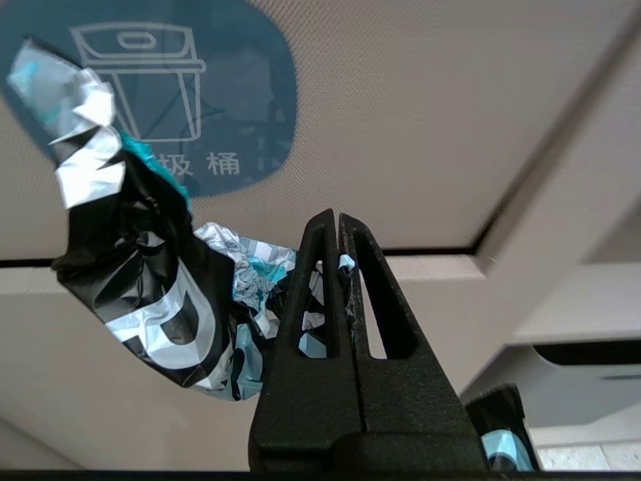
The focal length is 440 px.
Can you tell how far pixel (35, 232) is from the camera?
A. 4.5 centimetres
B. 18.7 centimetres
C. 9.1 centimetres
B.
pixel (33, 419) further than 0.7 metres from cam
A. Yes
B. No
B.
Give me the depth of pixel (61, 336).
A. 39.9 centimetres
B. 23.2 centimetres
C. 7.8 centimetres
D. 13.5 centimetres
B.
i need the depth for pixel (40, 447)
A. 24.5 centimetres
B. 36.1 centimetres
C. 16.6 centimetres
B.
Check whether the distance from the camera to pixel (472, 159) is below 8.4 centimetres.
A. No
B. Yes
A.
